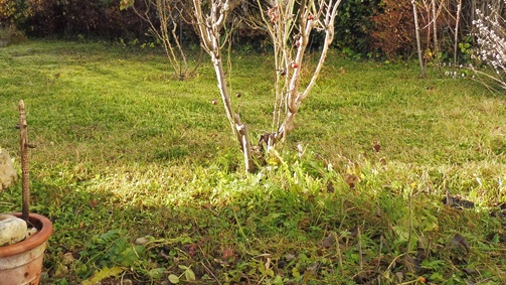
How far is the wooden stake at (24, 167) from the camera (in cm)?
163.8
